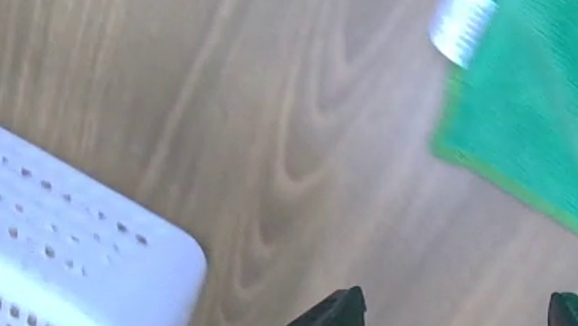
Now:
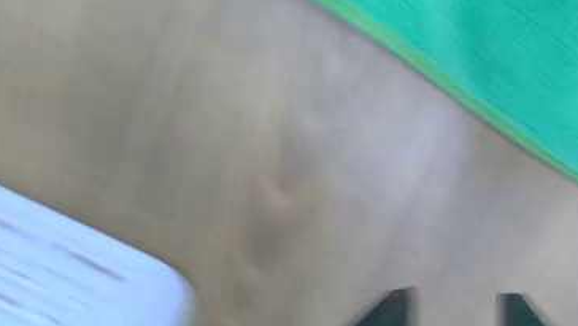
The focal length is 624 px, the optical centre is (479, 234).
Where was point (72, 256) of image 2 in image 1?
[106, 220]
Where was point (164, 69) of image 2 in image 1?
[195, 63]
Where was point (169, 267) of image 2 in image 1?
[188, 236]
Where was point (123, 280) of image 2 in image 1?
[147, 244]
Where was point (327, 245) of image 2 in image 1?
[327, 227]
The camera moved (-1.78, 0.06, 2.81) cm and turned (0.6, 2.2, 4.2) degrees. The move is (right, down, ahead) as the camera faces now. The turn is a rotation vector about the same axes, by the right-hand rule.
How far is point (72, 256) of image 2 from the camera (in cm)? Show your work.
Match in image 1: (106, 220)
Lens distortion: small
With the camera's turn undone = (106, 220) rotated by (-0.6, -2.2, -4.2) degrees = (73, 255)
Parallax in x = 73 - 72 = 1 px, too small to triangulate
Depth by eye ≈ 21.5 cm
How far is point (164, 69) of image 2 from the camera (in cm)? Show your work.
Match in image 1: (195, 63)
Lens distortion: small
With the camera's turn undone = (195, 63) rotated by (-0.6, -2.2, -4.2) degrees = (155, 89)
Parallax in y = 89 - 69 = 20 px
Pixels from centre = 89 - 234 = -145 px
Depth = (focal length * move down - pixels from centre * move ahead) / parallax = (624 * 0.06 - (-145) * 2.81) / 20 = (37.44 - (-407.45)) / 20 = 444.89 / 20 = 22.2 cm
